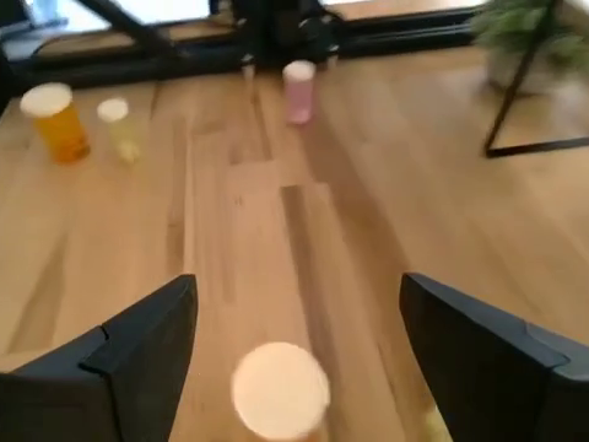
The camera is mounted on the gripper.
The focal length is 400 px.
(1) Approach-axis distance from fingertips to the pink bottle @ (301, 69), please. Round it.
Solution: 33 cm
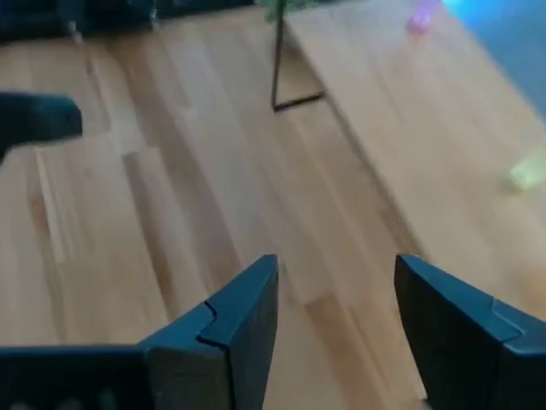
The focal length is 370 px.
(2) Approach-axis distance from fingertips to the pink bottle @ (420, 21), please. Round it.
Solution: 35 cm
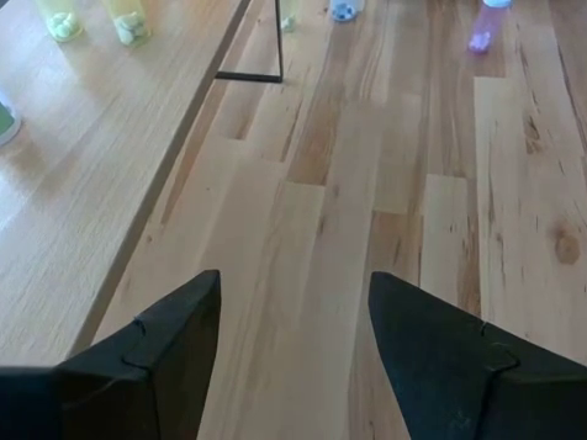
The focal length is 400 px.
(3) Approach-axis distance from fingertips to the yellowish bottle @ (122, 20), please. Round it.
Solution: 19 cm
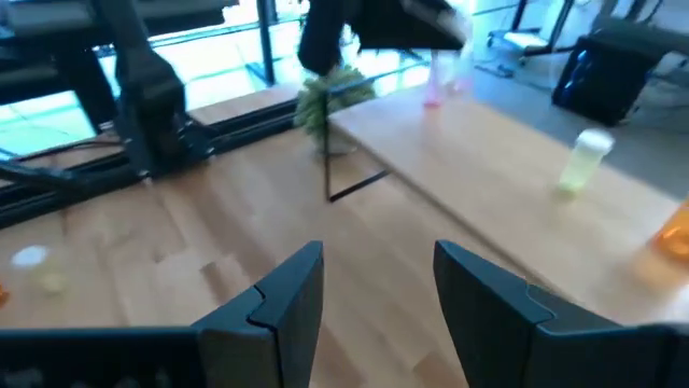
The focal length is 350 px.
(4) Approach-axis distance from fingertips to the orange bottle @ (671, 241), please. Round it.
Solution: 16 cm
